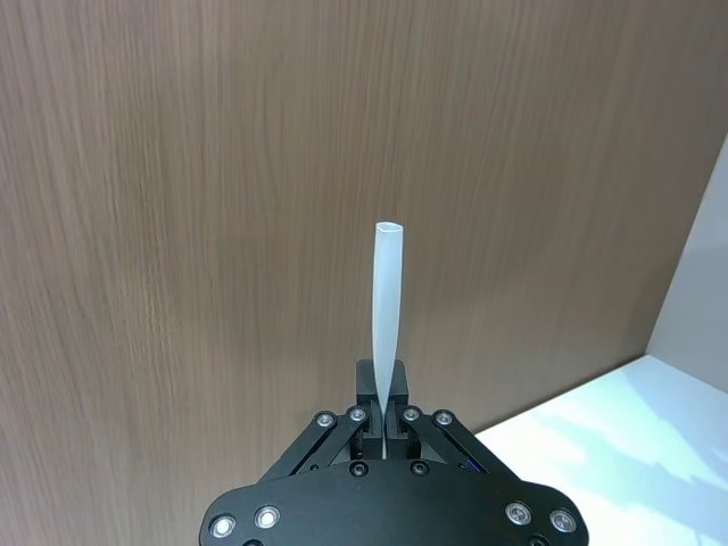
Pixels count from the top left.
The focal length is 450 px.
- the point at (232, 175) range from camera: 27.1 cm
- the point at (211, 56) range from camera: 24.0 cm
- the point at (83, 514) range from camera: 30.3 cm
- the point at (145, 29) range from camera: 22.0 cm
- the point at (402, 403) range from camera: 16.7 cm
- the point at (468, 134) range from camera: 35.8 cm
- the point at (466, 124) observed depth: 35.4 cm
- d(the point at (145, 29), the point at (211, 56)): 3.3 cm
